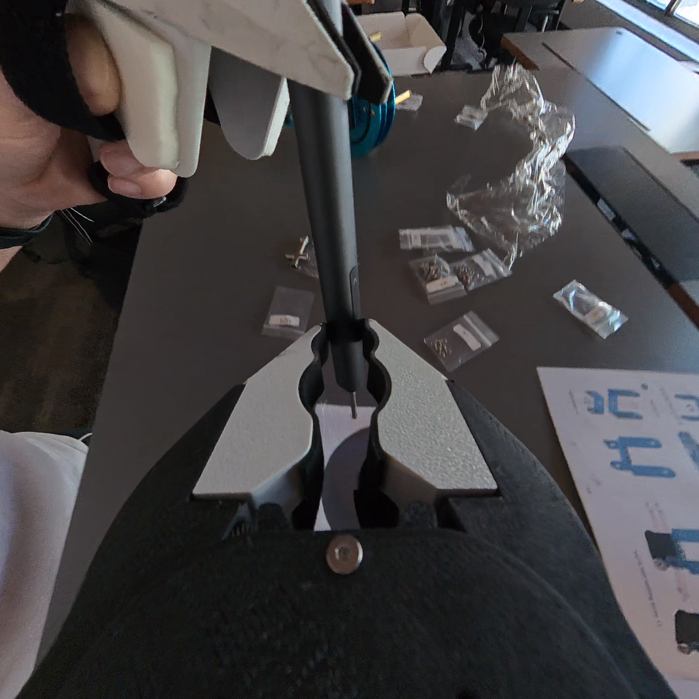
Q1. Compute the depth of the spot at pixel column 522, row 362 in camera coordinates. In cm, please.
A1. It's roughly 27.9 centimetres from the lens.

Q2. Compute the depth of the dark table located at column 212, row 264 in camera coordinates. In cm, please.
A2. 33.1 centimetres from the camera.

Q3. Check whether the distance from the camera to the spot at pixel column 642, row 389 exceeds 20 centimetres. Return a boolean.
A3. true

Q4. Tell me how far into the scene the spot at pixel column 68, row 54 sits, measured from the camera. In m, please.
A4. 0.077 metres, roughly.

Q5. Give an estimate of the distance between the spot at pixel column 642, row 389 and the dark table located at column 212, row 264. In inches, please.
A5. Estimated: 17.6 inches.

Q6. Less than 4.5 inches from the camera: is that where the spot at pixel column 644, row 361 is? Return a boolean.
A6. false

